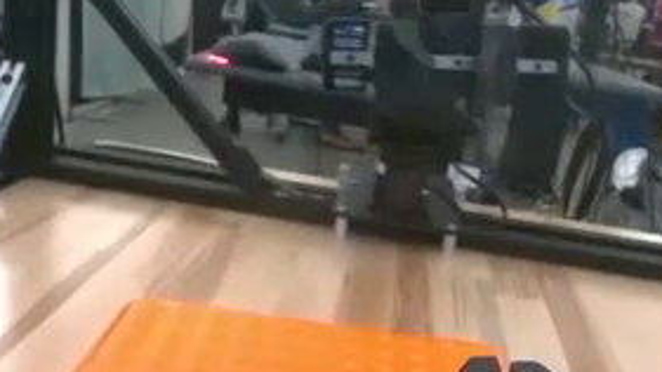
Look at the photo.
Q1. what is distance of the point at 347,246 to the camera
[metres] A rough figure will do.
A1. 0.72 m

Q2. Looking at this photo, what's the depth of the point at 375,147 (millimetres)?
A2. 761 mm

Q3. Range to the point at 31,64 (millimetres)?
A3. 763 mm

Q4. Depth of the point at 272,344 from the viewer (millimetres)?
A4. 382 mm

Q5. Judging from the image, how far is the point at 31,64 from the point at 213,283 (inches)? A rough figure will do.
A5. 12 in

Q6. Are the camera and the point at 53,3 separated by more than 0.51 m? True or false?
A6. true

